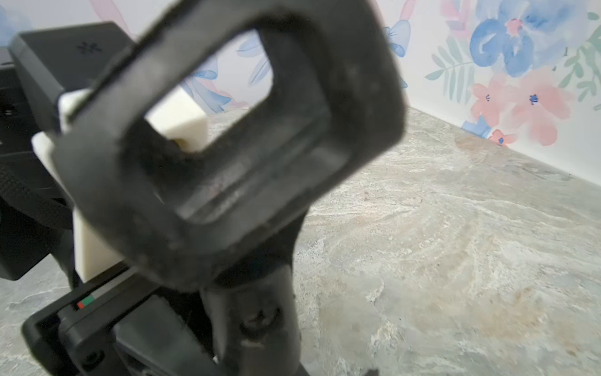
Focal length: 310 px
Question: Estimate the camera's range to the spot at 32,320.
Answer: Roughly 4.1 inches.

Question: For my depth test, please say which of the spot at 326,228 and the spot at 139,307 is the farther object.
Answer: My answer is the spot at 326,228.

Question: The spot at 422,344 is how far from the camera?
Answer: Close to 9.1 inches.

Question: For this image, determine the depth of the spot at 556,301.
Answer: It's roughly 10.1 inches from the lens.

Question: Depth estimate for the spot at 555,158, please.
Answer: Roughly 17.8 inches from the viewpoint.

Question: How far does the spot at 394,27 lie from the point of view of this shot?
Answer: It's 25.9 inches away.

